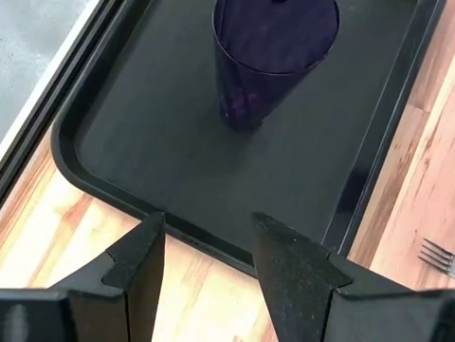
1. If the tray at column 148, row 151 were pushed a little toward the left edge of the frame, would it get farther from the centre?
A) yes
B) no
A
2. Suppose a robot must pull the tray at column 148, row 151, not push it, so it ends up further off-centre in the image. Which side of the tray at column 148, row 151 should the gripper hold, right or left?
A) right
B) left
B
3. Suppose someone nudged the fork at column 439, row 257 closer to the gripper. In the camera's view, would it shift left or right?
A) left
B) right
A
